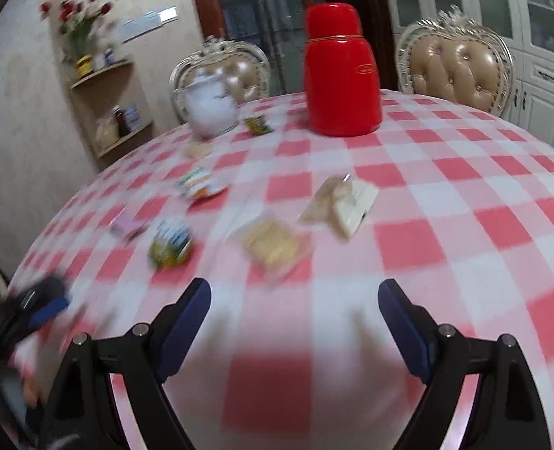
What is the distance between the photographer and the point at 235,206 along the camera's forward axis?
0.918 ft

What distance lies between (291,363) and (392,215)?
15.7 cm

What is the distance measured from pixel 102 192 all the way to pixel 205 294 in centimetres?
55.6

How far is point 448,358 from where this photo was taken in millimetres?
53

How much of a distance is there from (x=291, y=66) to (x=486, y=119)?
1.446 m

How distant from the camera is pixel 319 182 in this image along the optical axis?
278 mm

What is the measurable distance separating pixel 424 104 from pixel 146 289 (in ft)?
2.099

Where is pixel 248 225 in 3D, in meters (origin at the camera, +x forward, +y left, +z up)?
(0.248, 0.030, 0.000)

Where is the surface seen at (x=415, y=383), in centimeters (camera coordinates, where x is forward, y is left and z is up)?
(9.9, -7.7, -9.4)

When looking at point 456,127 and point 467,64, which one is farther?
point 467,64

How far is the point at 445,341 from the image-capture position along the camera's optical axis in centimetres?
6.1

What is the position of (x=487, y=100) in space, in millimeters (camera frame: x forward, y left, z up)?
(523, -747, 445)

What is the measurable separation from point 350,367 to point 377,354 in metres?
0.019

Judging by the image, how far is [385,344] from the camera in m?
0.125

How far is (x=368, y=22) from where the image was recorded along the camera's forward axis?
1.432 metres

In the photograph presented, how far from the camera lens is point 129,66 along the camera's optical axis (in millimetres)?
859

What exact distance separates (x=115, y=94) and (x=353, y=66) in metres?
1.209

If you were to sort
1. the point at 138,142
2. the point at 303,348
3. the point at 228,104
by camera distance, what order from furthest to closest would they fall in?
1. the point at 138,142
2. the point at 228,104
3. the point at 303,348

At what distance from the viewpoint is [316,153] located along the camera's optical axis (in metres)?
0.339

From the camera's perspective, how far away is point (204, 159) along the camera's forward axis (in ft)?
1.397

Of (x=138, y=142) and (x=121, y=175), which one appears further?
(x=138, y=142)

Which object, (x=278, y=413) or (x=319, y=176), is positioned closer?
(x=278, y=413)

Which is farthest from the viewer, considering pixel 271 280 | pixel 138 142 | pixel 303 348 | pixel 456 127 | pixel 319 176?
pixel 138 142
